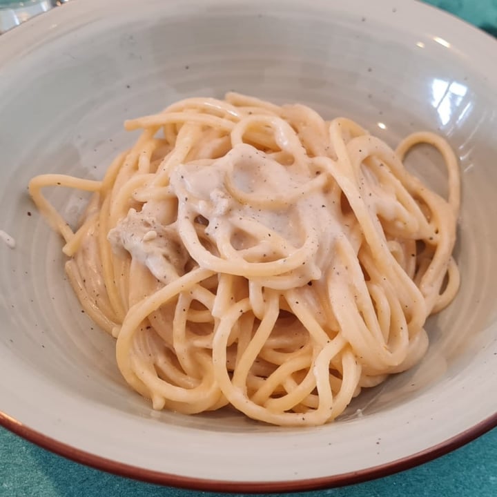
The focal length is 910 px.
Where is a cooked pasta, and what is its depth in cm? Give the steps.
Position in the image: (260, 259)
Endpoints: (63, 248), (457, 269)
Size in pixels = √((457 − 63)² + (269 − 248)²) = 395 px
Physical size ≈ 13.0 cm
Distance from the camera = focal length × physical size / size in pixels = 910 × 13.0 / 395 = 29.9 cm
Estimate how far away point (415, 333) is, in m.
0.31
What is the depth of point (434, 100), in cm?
35.7
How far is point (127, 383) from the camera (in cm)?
29.2
